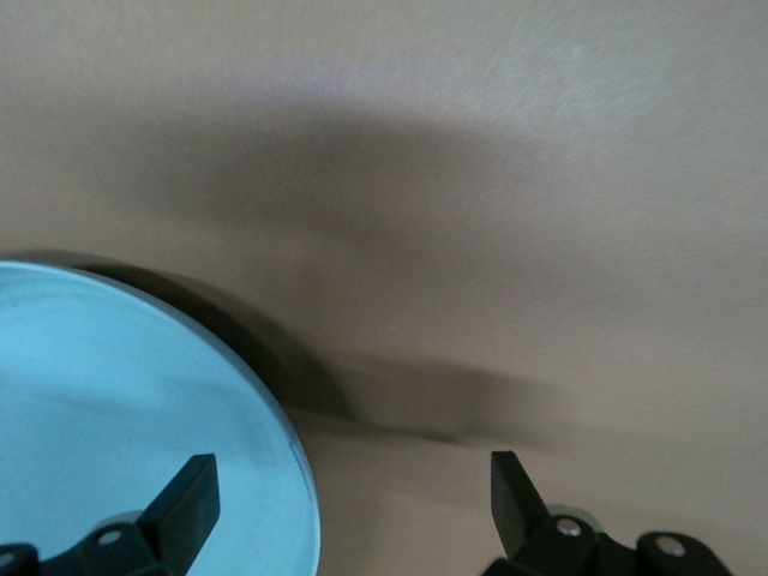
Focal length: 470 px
Q1. how much sideways and how much vertical for the gripper to target the light blue plate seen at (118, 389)
Round it.
A1. Left by 0.10 metres / up by 0.02 metres.

Q2. Estimate how much forward motion is left before the fingertips draw level with the light blue plate. Round it.
A2. 0.02 metres.

